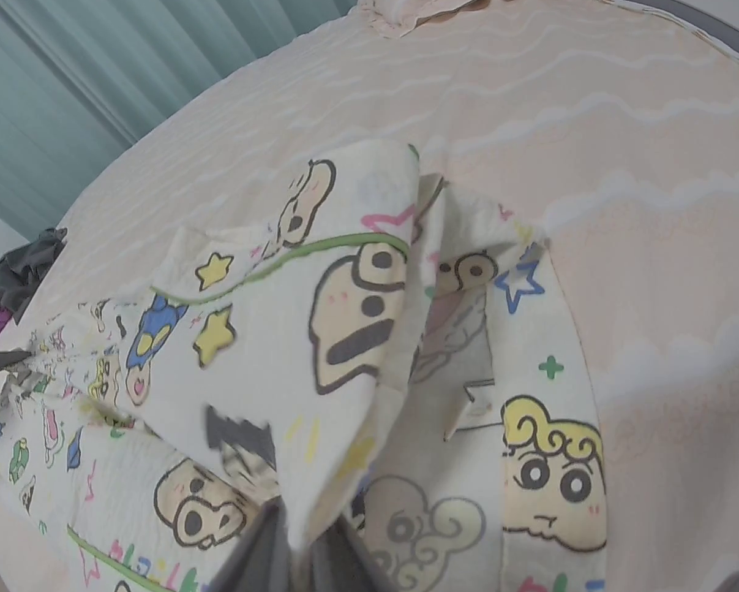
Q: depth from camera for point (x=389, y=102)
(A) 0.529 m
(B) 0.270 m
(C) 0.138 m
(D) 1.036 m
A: B
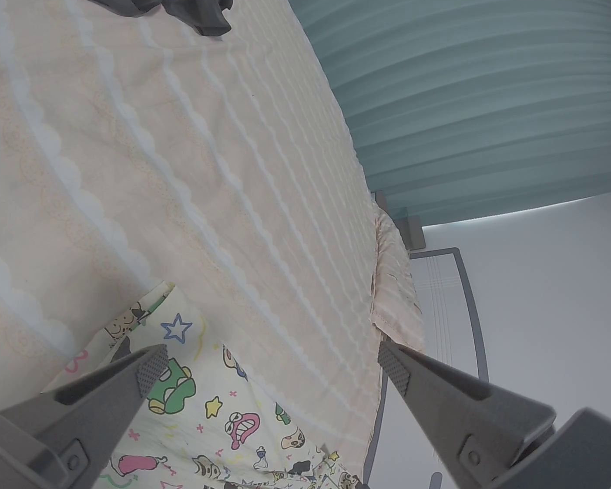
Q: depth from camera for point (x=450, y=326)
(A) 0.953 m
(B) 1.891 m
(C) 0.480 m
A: A
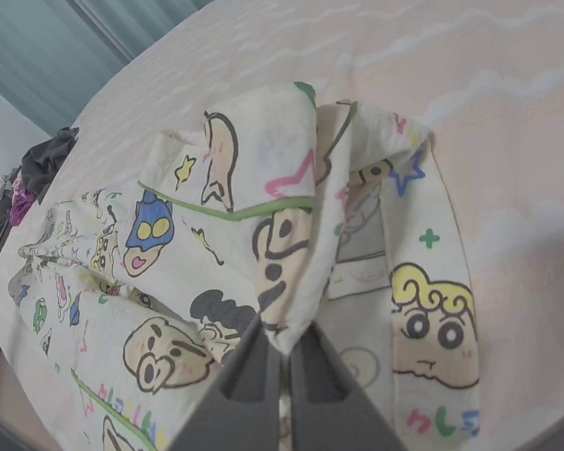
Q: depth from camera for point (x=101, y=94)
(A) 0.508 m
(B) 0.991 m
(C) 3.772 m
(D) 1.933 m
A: B
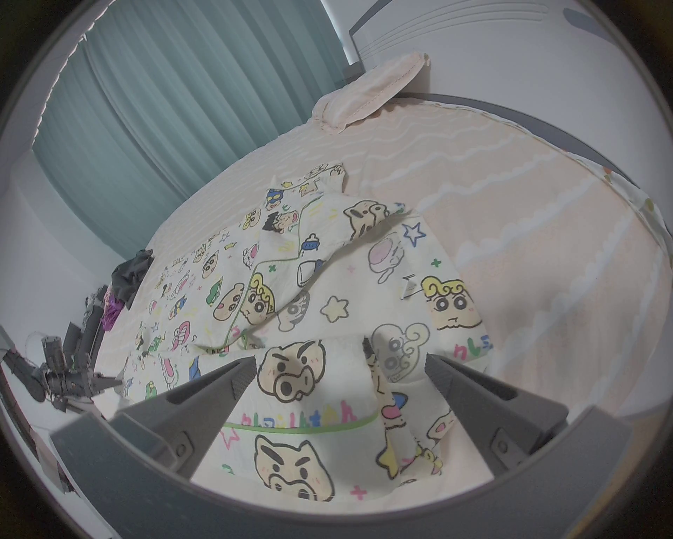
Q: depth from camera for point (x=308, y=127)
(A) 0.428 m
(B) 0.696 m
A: B
